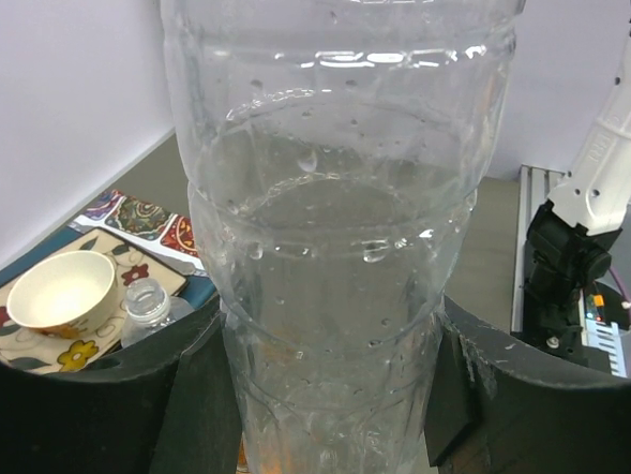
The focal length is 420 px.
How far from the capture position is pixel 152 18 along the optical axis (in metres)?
0.813

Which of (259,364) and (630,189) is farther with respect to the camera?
(630,189)

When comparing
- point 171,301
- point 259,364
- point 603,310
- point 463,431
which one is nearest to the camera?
point 463,431

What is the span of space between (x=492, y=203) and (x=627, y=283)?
0.759ft

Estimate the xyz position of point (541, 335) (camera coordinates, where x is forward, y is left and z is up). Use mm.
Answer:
(508, -281, -122)

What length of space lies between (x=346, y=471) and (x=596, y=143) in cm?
42.5

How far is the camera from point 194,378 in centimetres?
8.5

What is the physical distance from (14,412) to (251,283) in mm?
55

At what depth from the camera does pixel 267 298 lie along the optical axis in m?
0.095

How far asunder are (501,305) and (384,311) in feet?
1.712

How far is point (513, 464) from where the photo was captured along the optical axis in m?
0.067

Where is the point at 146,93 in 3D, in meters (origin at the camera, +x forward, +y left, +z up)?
(0.849, 0.341, 0.289)

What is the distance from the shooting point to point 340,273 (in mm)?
90

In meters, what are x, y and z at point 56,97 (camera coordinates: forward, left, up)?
(0.678, 0.416, 0.225)

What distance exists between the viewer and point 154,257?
23.94 inches

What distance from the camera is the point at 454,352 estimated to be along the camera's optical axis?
0.092 metres

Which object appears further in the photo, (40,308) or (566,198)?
(40,308)

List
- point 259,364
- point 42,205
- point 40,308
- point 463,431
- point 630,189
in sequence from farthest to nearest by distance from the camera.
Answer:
point 42,205, point 40,308, point 630,189, point 259,364, point 463,431

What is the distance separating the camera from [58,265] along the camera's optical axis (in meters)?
0.532

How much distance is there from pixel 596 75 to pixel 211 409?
2.579 feet

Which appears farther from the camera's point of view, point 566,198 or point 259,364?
point 566,198

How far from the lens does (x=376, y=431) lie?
116mm

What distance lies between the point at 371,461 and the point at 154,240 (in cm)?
60.2
